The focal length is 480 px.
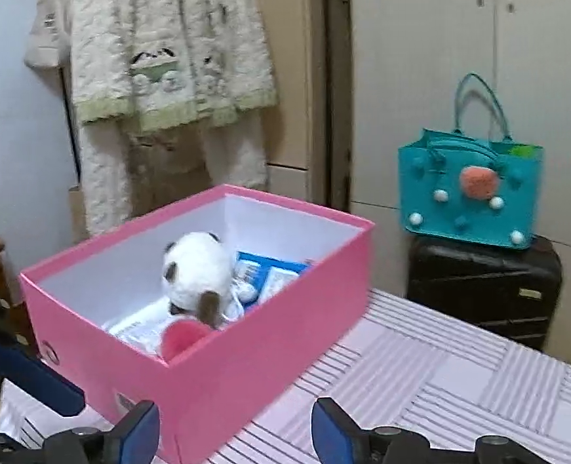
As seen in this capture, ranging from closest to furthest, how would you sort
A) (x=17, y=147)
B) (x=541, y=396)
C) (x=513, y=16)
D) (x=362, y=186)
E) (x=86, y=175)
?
1. (x=541, y=396)
2. (x=513, y=16)
3. (x=86, y=175)
4. (x=362, y=186)
5. (x=17, y=147)

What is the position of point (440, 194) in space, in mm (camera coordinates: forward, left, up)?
(999, -329, 84)

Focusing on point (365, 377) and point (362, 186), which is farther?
point (362, 186)

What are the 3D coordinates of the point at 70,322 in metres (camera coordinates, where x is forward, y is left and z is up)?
(0.343, 0.164, -0.066)

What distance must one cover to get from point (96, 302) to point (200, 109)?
31.60 inches

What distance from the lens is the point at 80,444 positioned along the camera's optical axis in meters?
0.088

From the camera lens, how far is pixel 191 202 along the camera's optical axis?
55.2cm

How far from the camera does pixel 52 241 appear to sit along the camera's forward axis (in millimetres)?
1622

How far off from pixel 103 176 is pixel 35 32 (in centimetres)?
68.7

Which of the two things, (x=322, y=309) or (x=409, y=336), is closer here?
(x=322, y=309)

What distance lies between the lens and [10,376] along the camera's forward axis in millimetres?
196

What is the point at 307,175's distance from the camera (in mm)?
1459

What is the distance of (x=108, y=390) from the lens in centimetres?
34.9

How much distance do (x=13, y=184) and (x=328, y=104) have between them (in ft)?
3.436

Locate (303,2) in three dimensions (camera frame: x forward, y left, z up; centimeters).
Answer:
(125.5, -6.2, 64.1)

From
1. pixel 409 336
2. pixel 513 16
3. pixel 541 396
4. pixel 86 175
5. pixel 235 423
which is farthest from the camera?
pixel 86 175

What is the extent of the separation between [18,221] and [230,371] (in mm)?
1457

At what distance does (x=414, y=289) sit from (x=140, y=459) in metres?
1.009

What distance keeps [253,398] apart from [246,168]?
3.694ft

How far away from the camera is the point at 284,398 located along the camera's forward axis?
40.9 cm

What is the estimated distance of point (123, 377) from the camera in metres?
0.322

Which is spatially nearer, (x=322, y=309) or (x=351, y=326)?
(x=322, y=309)

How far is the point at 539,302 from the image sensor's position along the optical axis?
3.099 ft
